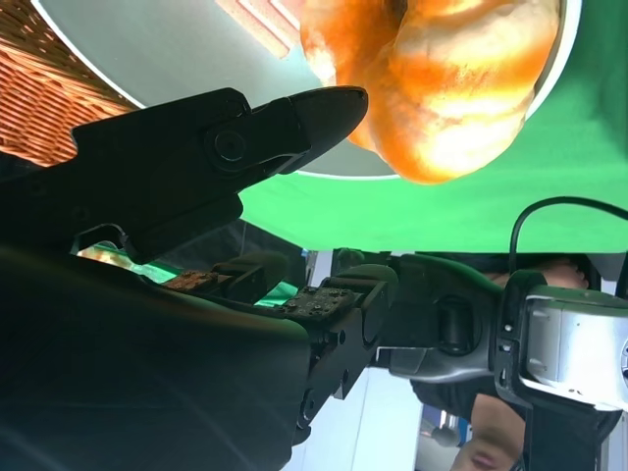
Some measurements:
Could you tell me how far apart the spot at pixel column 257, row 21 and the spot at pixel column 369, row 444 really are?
100.8 inches
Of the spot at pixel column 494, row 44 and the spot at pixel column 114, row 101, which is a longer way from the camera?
The spot at pixel column 114, row 101
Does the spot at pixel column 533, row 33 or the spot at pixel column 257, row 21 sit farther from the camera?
The spot at pixel column 257, row 21
